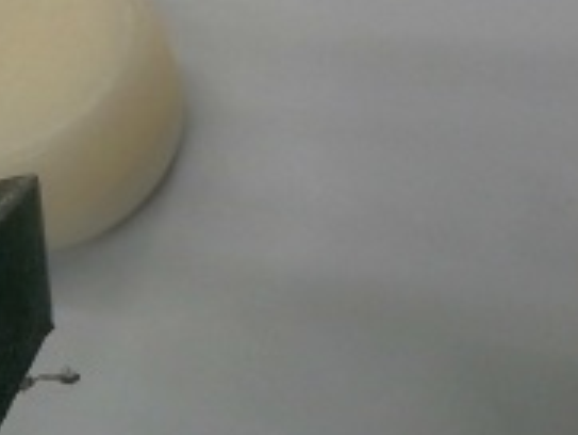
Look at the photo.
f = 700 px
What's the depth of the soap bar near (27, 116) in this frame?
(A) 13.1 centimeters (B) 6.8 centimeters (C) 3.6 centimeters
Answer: A
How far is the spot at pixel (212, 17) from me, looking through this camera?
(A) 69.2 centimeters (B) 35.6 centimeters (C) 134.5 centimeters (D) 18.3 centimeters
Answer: D
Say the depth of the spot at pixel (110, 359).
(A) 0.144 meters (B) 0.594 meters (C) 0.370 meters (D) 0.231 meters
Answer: A
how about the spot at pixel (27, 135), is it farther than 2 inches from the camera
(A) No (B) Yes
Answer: B
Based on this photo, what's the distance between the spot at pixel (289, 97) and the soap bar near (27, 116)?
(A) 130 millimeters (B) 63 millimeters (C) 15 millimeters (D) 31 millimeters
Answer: B
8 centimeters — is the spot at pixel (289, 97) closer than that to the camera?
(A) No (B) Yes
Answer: A
